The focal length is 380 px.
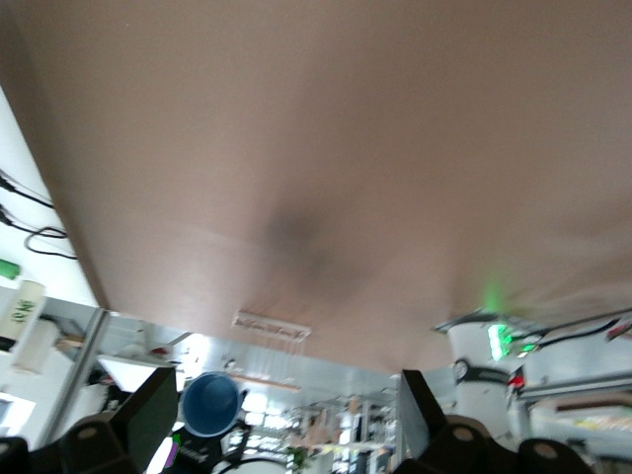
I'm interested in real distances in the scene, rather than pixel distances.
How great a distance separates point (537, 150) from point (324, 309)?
688 mm

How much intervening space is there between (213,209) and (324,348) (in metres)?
0.846

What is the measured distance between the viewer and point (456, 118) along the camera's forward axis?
440 mm

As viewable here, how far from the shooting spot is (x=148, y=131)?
52.6cm

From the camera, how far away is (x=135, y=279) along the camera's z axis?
102.9 cm

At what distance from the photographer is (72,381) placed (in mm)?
1241

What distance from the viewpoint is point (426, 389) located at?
0.127 meters

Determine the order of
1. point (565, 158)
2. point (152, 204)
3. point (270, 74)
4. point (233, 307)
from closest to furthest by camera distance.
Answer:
point (270, 74), point (565, 158), point (152, 204), point (233, 307)

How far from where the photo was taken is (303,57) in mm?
399

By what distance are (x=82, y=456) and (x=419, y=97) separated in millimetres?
426

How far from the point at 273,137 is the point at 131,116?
19.0 centimetres

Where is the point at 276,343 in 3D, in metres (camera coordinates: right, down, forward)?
(-0.147, 0.363, 1.326)

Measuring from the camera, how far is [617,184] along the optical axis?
1.633 feet

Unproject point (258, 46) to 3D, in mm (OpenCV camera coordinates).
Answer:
(-63, -199, 395)

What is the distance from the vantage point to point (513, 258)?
0.689m

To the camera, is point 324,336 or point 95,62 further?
point 324,336

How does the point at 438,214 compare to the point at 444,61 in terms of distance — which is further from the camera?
the point at 438,214

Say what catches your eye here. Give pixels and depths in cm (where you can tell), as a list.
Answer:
- rack (272, 326): 119.9 cm
- cup (209, 402)
